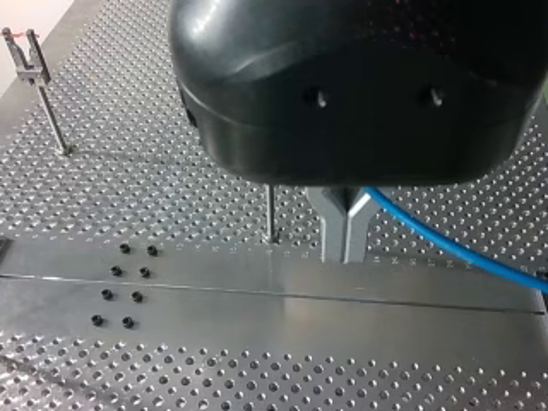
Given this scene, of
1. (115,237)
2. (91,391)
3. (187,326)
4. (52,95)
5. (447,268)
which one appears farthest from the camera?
(52,95)

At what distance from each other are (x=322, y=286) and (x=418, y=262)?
0.367ft

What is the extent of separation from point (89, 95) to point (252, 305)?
43.8 centimetres

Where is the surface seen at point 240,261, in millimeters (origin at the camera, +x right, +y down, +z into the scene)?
(-36, 61, 571)

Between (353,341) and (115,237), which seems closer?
(353,341)

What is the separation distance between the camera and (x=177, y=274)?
0.559 m

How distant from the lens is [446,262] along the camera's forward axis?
0.564 meters

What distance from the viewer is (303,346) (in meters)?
0.498

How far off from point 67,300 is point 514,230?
497 millimetres

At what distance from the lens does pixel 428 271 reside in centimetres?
55.7

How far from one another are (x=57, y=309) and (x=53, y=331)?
0.083 ft

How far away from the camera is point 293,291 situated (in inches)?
21.34

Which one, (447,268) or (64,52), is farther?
(64,52)

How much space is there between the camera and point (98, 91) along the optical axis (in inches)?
31.01

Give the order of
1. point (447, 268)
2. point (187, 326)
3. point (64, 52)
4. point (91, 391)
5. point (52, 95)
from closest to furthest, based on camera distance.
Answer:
1. point (91, 391)
2. point (187, 326)
3. point (447, 268)
4. point (52, 95)
5. point (64, 52)

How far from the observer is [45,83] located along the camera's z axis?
61.3 centimetres

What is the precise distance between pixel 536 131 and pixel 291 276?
42.7 centimetres

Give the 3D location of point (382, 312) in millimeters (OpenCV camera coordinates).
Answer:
(111, 109, 522)

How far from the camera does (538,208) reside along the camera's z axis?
0.618 m

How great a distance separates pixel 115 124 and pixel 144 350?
14.00 inches

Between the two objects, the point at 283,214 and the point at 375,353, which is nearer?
the point at 375,353

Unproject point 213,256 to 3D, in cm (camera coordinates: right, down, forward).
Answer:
(-6.7, 5.6, 57.7)

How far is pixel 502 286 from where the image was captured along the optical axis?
1.776 ft
